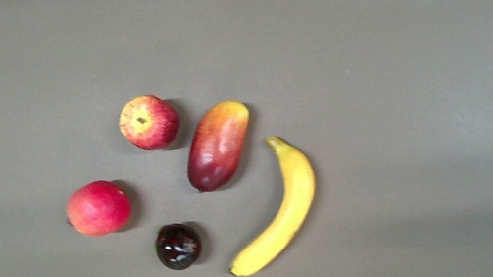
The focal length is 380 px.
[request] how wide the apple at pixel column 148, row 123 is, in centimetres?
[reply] 7.2 centimetres or so.
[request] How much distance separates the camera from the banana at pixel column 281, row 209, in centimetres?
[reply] Maybe 48.1 centimetres.
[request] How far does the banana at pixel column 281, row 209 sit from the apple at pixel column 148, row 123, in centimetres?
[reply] Estimated: 19.8 centimetres.
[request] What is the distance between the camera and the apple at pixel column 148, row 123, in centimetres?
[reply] It's 47.2 centimetres away.
